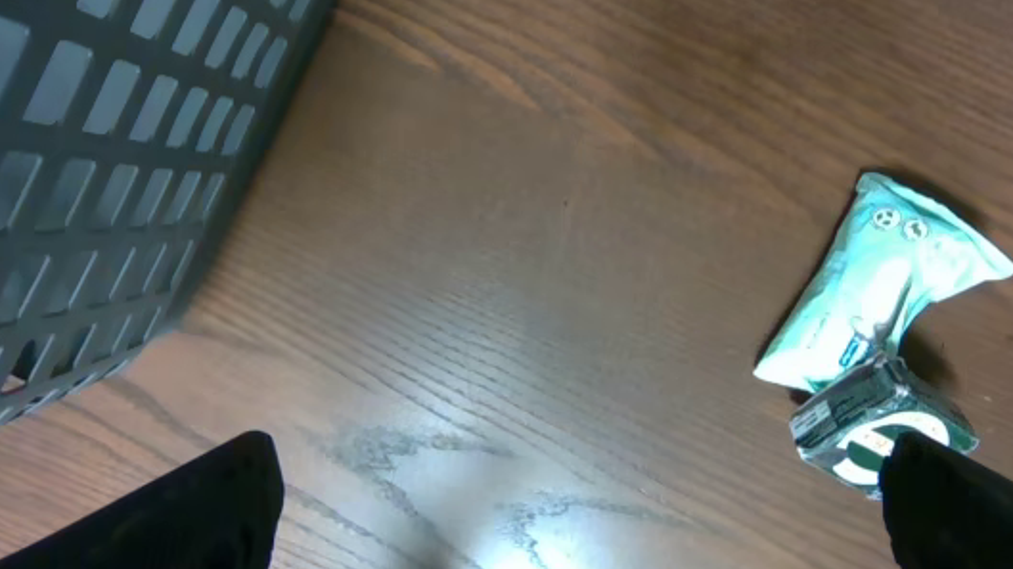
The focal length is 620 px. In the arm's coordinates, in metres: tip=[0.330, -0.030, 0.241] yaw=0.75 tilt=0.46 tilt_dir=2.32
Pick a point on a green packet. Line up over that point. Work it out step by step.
Green packet: at (879, 403)
Going straight down, the gripper lands at: (572, 314)
Error right in the image ≈ 0.143 m
Error up in the image ≈ -0.035 m
Image right, in the arm's axes = (cos(yaw), sin(yaw)) = (cos(0.75), sin(0.75)) = (0.732, 0.682)
Image up, in the arm's axes = (-sin(yaw), cos(yaw)) = (-0.682, 0.732)
Move = error right × image right + error up × image up = 0.143 × (0.732, 0.682) + (-0.035) × (-0.682, 0.732) = (0.129, 0.072) m
New position = tip + move = (0.330, -0.030) + (0.129, 0.072) = (0.459, 0.042) m
Distance to move = √(0.129² + 0.072²) = 0.148 m
Lined up before moving (within 0.02 m)? 0.148 ≥ 0.02, so no
